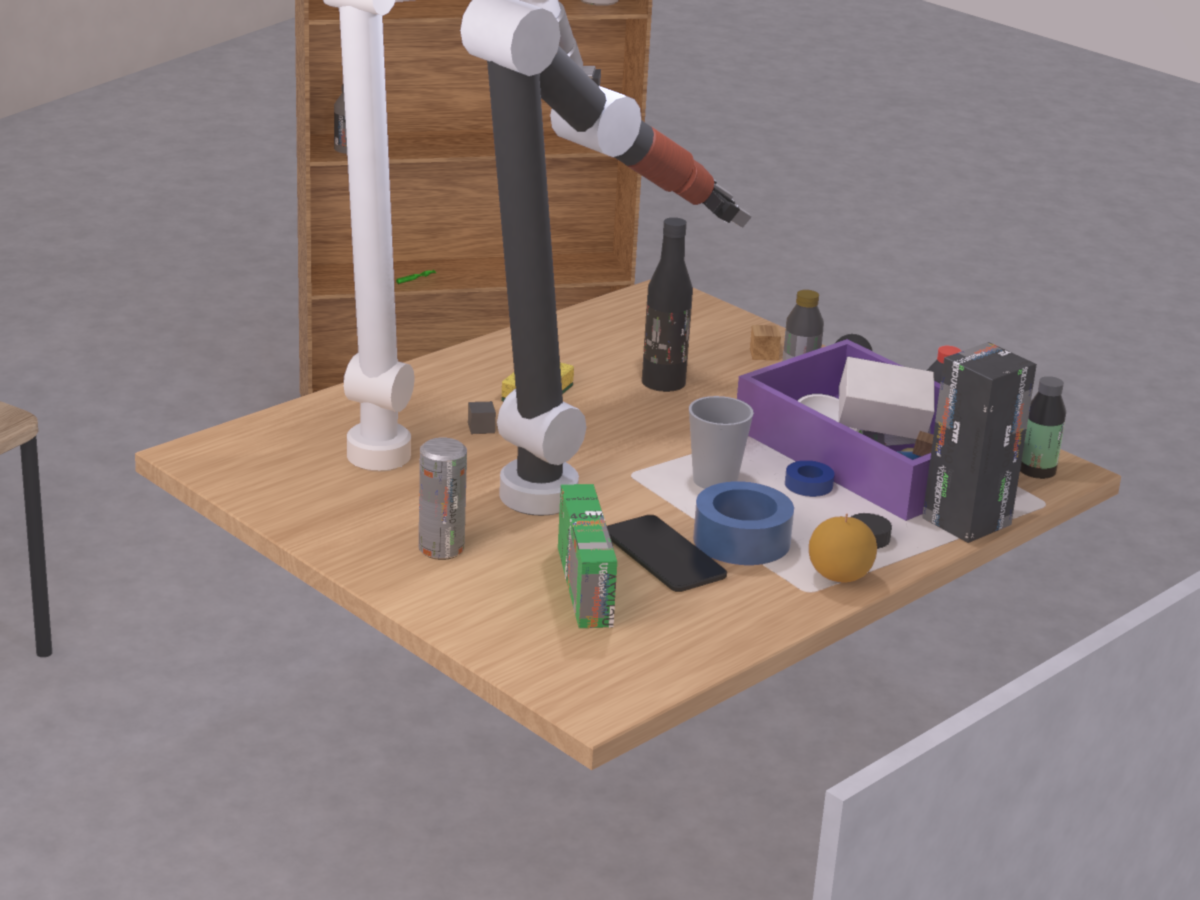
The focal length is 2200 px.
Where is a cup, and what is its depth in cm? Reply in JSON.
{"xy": [718, 438], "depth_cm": 264.4}
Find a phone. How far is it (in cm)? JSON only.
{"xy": [665, 553], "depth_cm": 253.0}
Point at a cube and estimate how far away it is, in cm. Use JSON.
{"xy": [481, 417], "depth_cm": 278.0}
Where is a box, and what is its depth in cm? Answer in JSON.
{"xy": [587, 556], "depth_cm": 236.3}
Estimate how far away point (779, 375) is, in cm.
284.4
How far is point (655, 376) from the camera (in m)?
2.922
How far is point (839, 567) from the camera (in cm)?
246.9
